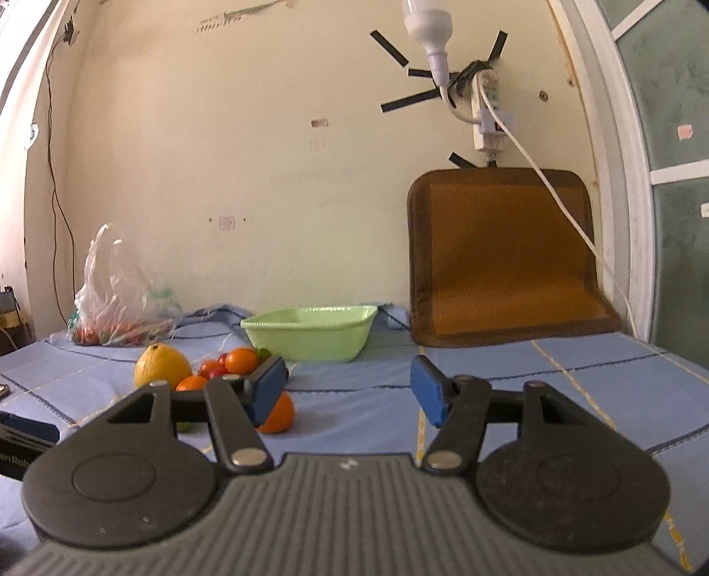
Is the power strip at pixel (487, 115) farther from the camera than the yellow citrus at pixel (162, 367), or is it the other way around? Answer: the power strip
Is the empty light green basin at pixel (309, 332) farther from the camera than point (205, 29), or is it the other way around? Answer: point (205, 29)
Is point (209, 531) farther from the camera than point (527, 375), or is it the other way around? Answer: point (527, 375)
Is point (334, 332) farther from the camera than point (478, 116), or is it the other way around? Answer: point (478, 116)
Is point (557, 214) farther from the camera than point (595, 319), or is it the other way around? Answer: point (557, 214)
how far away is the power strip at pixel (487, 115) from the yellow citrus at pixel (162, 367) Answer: 57.9 centimeters
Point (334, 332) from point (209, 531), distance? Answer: 35.9 centimeters
